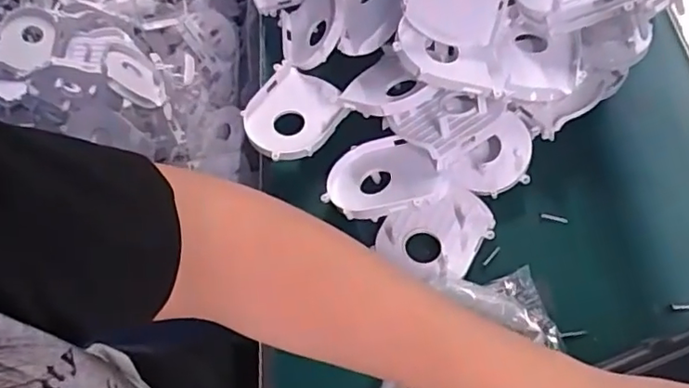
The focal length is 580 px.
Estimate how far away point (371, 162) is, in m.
0.389
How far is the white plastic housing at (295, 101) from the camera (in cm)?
44.0
